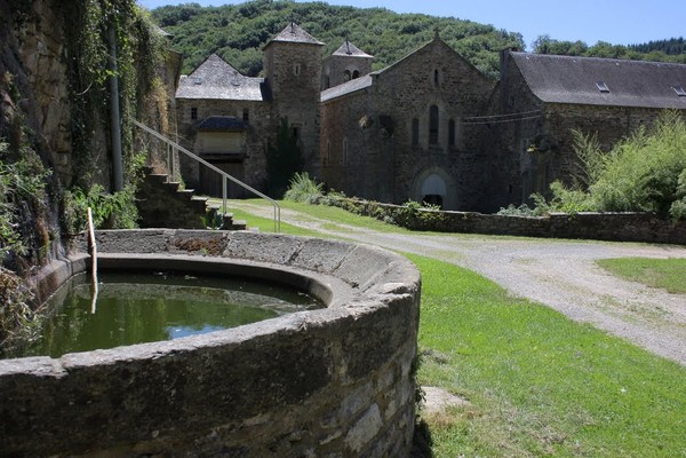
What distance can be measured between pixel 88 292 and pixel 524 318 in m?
6.07

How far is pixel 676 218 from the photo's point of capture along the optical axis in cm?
2034

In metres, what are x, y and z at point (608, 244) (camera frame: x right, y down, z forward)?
(8.19, 0.48, 19.62)

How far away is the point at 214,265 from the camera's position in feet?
20.5

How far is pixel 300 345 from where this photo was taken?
2996mm

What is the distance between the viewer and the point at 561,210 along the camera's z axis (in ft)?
74.3

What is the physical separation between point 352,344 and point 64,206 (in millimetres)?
4944

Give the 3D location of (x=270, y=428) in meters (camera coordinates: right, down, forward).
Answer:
(-0.33, 0.90, 2.88)

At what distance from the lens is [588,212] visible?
2128cm

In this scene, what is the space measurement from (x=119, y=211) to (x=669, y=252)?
49.2ft

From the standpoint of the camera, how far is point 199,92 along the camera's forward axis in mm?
38500

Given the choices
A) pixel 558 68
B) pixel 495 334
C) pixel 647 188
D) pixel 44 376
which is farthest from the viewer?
pixel 558 68

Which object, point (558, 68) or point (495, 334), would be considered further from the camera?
point (558, 68)

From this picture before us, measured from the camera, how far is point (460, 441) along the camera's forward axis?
4750 mm

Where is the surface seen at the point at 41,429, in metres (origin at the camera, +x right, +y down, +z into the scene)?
(-1.09, 0.73, 2.31)

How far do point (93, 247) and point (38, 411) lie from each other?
3691mm

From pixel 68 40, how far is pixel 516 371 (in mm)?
7334

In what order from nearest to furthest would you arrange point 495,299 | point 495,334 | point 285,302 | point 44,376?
point 44,376 < point 285,302 < point 495,334 < point 495,299

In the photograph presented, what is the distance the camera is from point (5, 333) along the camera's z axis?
3975 millimetres

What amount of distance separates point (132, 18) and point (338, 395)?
11.2m

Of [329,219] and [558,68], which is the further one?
[558,68]

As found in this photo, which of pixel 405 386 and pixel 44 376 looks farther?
pixel 405 386

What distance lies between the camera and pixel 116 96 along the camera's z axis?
1126 centimetres
